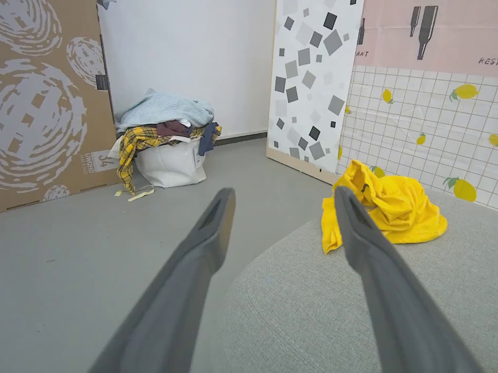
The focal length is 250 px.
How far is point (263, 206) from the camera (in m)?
1.175
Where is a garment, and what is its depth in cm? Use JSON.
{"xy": [210, 135], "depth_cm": 126.4}
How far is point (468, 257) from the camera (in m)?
0.348
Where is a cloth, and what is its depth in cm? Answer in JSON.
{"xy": [162, 108], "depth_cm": 114.1}
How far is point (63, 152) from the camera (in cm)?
106.2
